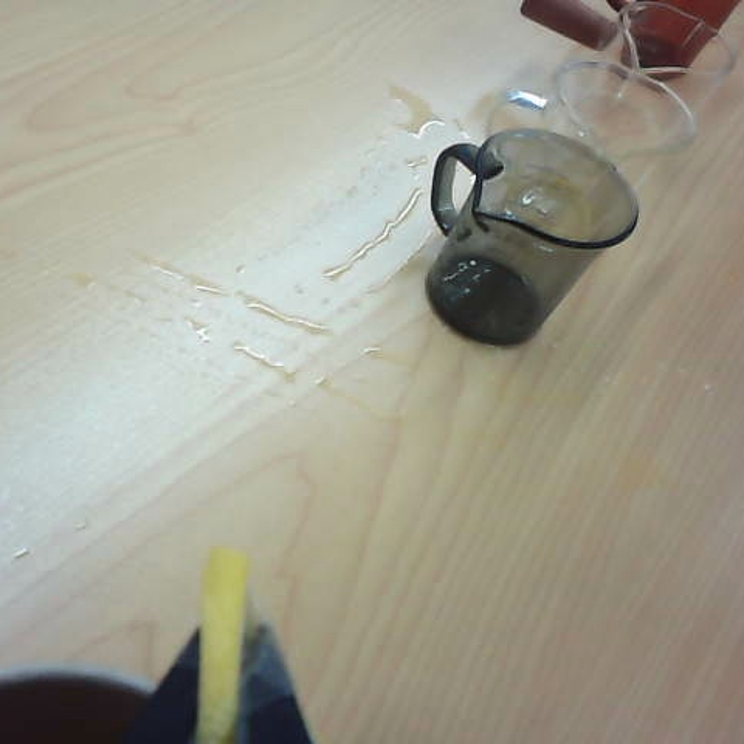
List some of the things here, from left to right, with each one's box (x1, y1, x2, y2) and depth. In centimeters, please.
dark glass measuring cup: [426, 129, 639, 344], 26.6 cm
clear glass cup: [488, 59, 696, 167], 39.4 cm
clear glass cup: [604, 0, 736, 112], 41.0 cm

